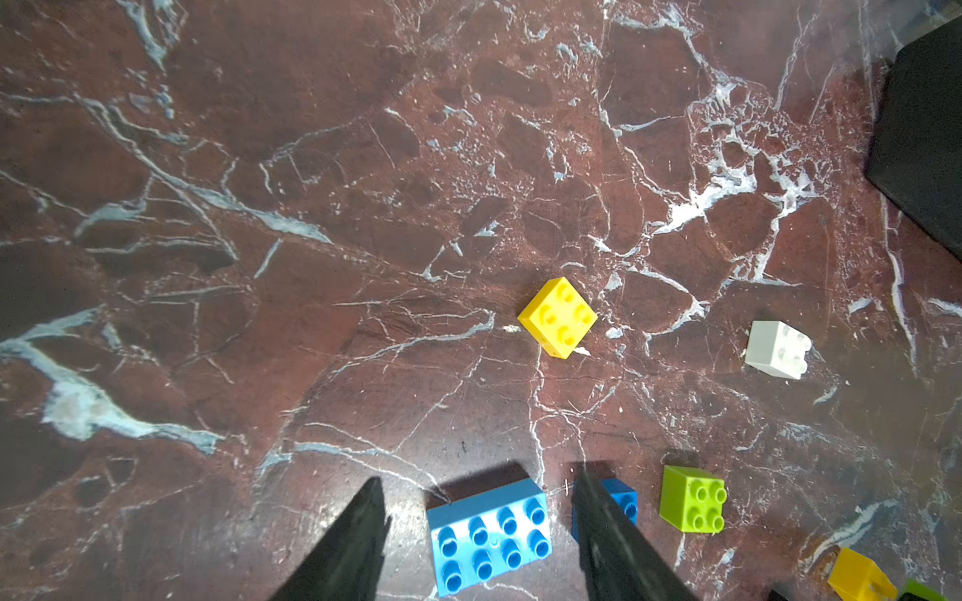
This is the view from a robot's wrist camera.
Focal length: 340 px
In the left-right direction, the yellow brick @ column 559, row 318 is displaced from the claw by 45 millimeters to the right.
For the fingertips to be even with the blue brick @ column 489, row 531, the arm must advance 42 millimeters.
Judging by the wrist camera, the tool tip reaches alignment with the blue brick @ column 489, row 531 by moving down.
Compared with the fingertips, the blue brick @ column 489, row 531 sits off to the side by 5 millimeters to the right.
